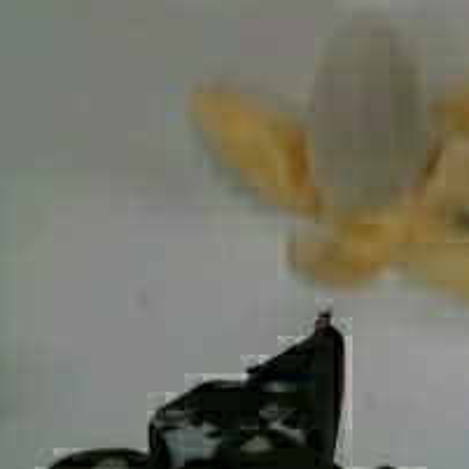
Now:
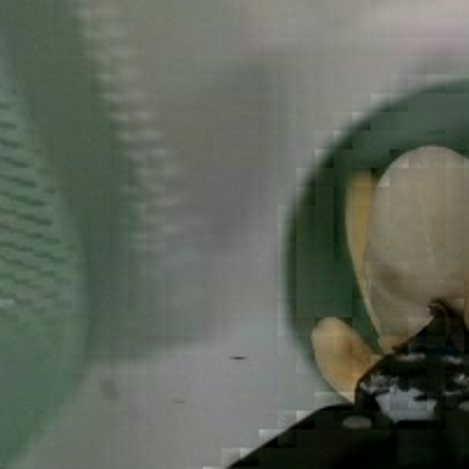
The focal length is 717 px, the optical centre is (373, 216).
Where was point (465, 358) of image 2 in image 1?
on the gripper
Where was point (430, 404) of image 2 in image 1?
on the gripper
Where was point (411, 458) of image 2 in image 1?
on the gripper
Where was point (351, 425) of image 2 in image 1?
on the gripper
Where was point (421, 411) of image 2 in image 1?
on the gripper
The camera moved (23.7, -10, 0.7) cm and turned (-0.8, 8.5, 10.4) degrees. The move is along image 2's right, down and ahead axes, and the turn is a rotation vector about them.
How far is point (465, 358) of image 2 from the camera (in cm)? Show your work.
Match in image 1: it moves with the camera, so can't triangulate
Estimated depth ≈ 13.7 cm
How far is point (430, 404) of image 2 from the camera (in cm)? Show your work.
Match in image 1: it moves with the camera, so can't triangulate
Estimated depth ≈ 11.4 cm
